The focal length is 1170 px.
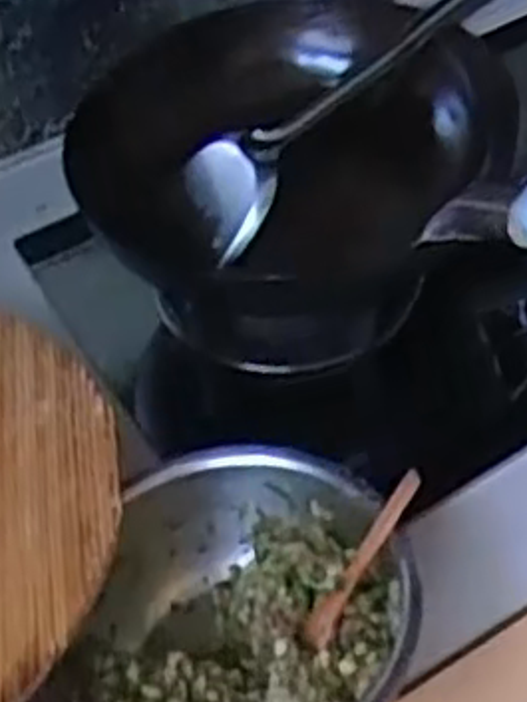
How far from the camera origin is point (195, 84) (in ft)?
2.926

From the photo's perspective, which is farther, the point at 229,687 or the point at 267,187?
the point at 267,187

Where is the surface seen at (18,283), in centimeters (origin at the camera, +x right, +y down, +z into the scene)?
(-21.1, -6.0, 103.4)

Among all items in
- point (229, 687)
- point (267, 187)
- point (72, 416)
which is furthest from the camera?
point (267, 187)

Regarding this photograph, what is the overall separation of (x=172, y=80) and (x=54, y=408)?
0.293m

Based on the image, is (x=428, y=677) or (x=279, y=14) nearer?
(x=428, y=677)

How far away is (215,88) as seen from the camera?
896 millimetres

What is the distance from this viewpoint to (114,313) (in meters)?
1.052

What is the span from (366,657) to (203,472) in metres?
0.151

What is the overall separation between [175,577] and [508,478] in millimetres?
224

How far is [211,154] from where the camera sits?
2.854 ft

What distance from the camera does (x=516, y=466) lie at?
779mm

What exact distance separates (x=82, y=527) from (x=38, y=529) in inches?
1.05

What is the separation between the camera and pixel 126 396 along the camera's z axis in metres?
1.115

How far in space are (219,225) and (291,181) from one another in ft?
0.208

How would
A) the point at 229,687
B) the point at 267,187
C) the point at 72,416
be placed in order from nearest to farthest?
the point at 229,687 < the point at 72,416 < the point at 267,187

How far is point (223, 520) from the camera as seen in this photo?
2.437ft

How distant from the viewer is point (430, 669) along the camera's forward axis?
0.692 metres

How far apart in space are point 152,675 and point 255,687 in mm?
57

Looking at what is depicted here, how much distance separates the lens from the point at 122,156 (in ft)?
2.803

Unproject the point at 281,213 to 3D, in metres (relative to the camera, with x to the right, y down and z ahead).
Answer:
(0.013, -0.101, 0.858)

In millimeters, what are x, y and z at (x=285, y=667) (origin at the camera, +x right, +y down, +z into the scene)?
(13, 171, 655)
